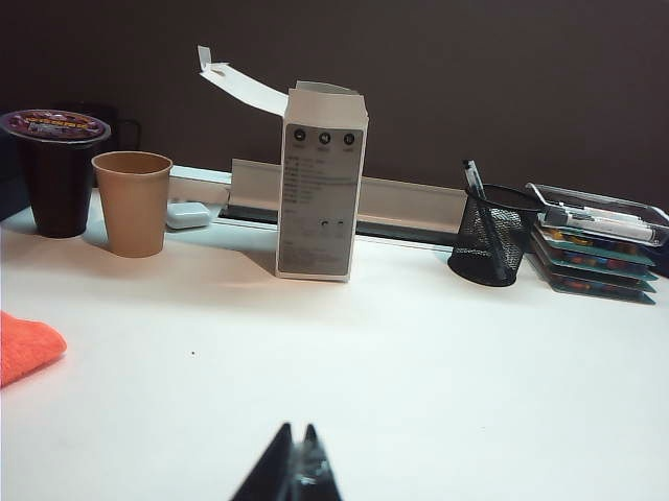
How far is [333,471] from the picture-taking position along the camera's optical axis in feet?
0.958

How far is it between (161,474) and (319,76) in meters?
0.537

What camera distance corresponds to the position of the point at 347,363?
0.387 meters

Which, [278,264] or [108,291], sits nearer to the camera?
[108,291]

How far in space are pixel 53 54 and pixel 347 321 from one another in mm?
548

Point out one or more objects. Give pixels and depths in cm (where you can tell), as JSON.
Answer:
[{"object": "paper cup", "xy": [132, 201], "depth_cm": 45.7}, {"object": "black wire-mesh pen holder", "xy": [490, 235]}, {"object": "cardboard box", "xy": [322, 194], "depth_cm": 45.8}, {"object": "table", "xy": [418, 397], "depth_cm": 36.2}]

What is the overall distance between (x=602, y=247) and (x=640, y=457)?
31.7cm

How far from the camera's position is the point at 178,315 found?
16.17 inches

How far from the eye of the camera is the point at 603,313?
1.752ft

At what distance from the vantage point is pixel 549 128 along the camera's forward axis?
2.286 ft

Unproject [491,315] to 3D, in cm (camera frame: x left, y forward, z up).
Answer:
(-15.3, 49.1, -6.6)

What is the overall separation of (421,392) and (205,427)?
161mm

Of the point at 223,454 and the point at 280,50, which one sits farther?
the point at 280,50

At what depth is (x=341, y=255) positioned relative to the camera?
1.613 feet

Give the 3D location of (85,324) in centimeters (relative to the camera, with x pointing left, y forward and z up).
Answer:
(20.7, 38.3, -5.8)

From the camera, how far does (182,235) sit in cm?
55.3

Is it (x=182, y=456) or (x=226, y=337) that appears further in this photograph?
(x=226, y=337)

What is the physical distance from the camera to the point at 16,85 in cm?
65.3
